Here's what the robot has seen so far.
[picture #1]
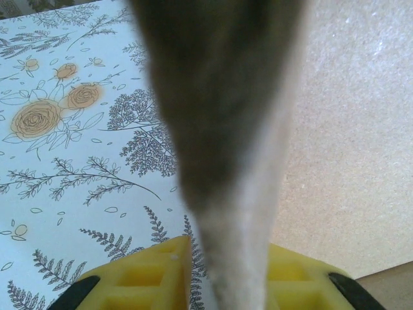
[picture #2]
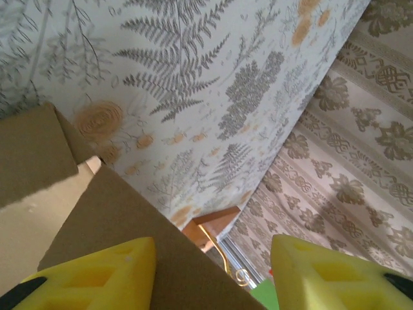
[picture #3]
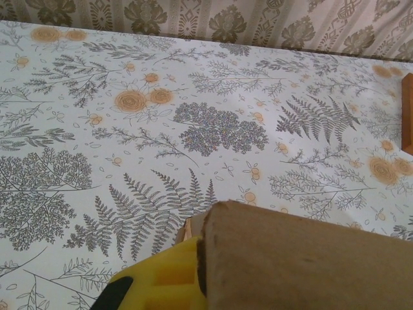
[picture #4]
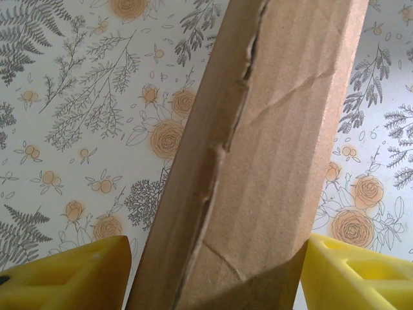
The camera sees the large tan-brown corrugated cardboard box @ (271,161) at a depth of 8 cm.
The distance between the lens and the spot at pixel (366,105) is 25 cm.
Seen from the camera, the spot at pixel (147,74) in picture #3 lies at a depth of 37 cm.
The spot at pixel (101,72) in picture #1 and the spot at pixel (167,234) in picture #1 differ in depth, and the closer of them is the spot at pixel (167,234) in picture #1.
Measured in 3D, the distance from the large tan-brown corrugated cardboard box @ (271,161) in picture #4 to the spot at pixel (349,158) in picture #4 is 20 cm.
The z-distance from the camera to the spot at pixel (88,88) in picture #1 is 22 cm.
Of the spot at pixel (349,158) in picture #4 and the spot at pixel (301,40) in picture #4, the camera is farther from the spot at pixel (349,158) in picture #4.
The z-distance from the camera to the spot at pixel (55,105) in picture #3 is 31 cm.
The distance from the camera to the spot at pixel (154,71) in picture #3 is 38 cm.
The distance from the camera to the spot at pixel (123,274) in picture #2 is 7 cm.
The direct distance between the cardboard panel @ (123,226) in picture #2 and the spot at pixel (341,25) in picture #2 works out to 38 cm.
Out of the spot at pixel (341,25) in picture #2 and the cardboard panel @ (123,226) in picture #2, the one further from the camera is the spot at pixel (341,25) in picture #2.
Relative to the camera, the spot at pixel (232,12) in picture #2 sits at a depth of 20 cm.
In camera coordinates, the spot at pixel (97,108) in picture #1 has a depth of 21 cm.
